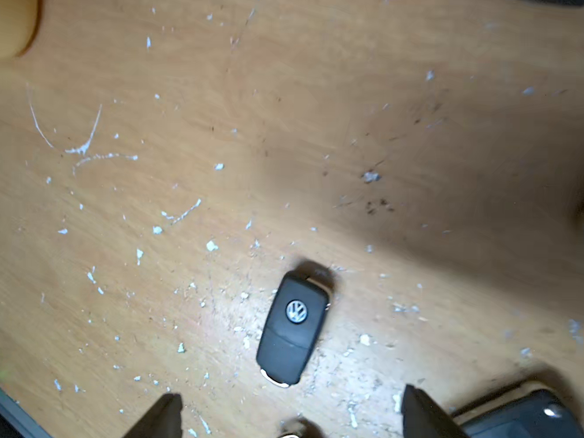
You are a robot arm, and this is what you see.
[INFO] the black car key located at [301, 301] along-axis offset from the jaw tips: 7.9 cm
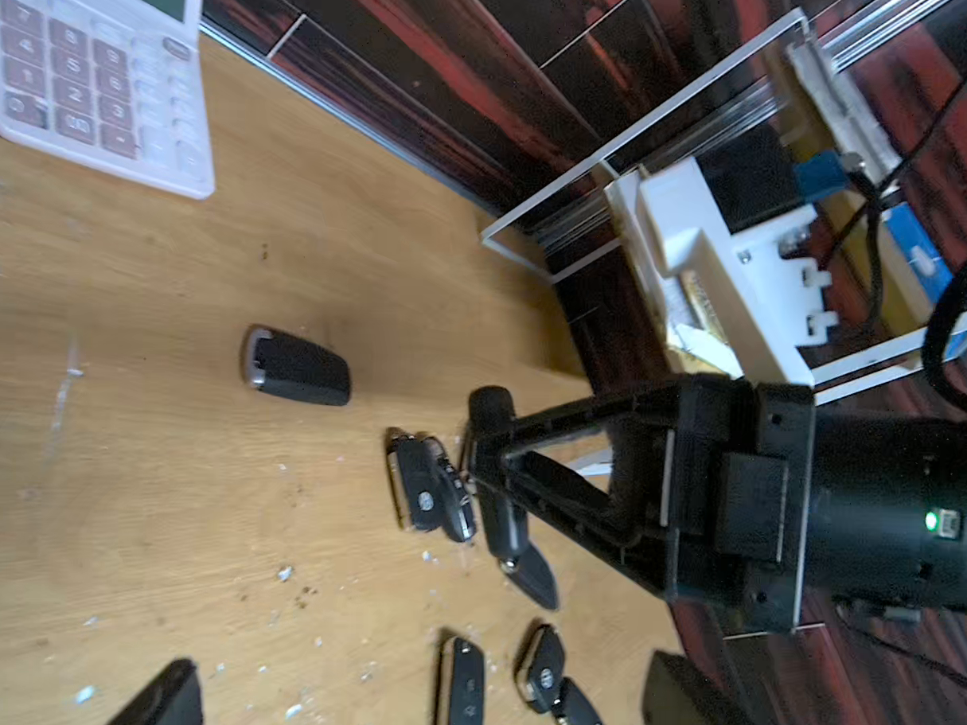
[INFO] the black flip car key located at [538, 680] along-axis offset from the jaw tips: 20.3 cm
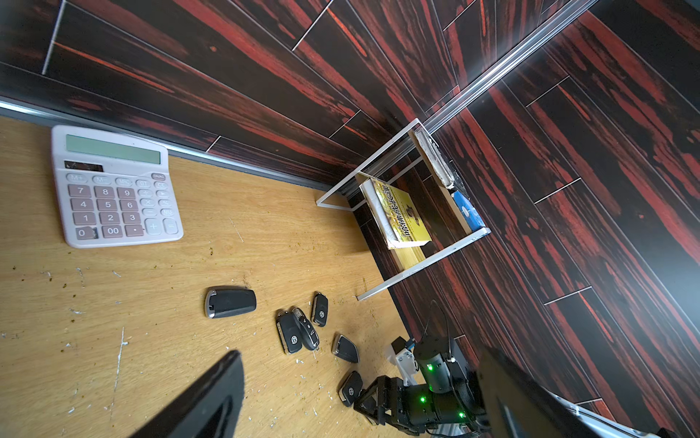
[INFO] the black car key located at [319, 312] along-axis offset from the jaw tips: 31.6 cm
